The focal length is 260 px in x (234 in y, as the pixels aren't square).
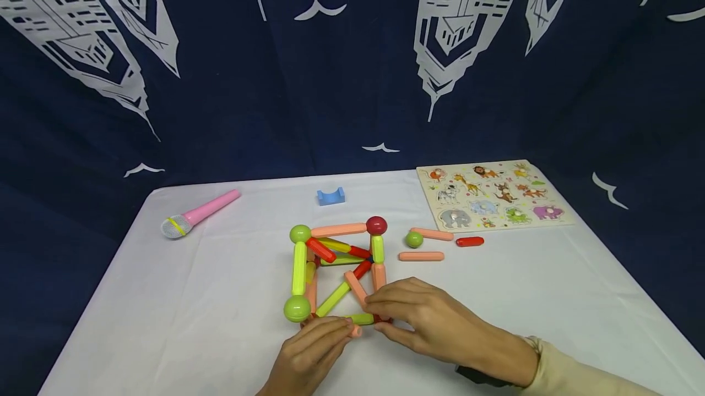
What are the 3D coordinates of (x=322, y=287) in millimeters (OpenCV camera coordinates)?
(-42, 181, 482)

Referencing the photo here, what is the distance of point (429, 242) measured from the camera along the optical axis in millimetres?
544

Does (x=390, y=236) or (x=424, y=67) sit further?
(x=390, y=236)

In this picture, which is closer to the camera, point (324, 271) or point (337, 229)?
point (337, 229)

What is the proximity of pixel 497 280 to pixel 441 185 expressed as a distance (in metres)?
0.264

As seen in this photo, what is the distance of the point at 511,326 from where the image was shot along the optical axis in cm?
43.7

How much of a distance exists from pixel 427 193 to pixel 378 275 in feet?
0.968

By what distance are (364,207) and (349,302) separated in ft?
0.772

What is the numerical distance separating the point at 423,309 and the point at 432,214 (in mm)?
341

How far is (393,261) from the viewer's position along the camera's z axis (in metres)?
0.514

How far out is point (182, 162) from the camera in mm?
612

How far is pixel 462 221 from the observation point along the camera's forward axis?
0.573 m

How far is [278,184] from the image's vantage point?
0.680 meters

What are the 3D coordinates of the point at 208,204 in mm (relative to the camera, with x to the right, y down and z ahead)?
(-311, 15, 596)

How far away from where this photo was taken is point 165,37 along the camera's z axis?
368 millimetres

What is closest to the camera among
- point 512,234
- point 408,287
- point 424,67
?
point 408,287

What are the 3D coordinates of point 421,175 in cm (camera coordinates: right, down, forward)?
(19.5, -6.5, 66.9)

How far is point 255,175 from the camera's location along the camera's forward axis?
2.220 feet

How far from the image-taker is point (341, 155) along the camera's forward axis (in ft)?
2.055

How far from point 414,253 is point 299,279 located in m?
0.252

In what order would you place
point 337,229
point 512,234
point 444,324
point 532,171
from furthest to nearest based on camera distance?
point 532,171 → point 512,234 → point 337,229 → point 444,324

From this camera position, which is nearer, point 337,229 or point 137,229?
point 337,229

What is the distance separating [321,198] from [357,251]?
0.628 ft
